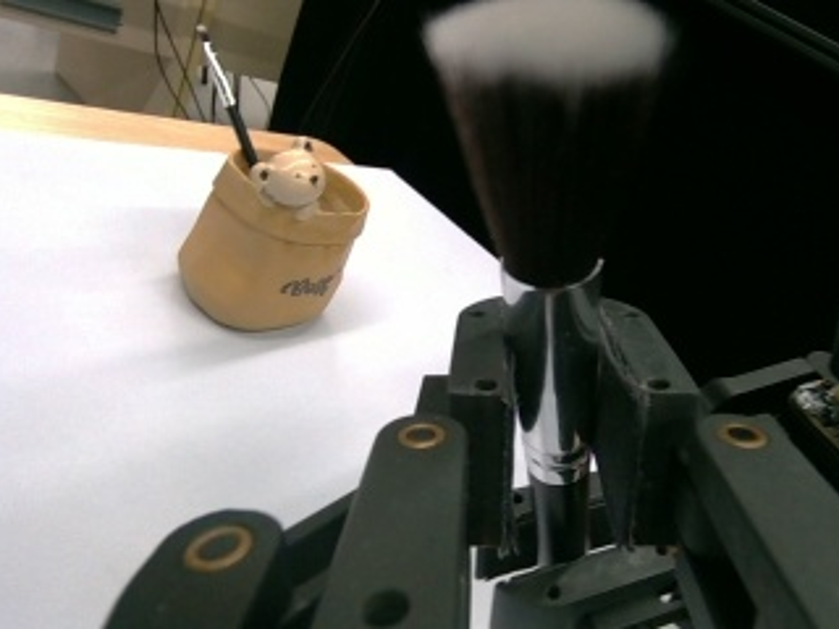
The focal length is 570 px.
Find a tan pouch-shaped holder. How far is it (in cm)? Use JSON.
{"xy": [260, 258], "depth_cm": 27.9}
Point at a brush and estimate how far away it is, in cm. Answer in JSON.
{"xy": [546, 64], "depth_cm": 6.2}
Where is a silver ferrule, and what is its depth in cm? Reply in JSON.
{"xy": [554, 334], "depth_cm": 8.3}
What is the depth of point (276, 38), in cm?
152.6
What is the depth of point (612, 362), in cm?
8.5
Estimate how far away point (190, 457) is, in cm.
22.6
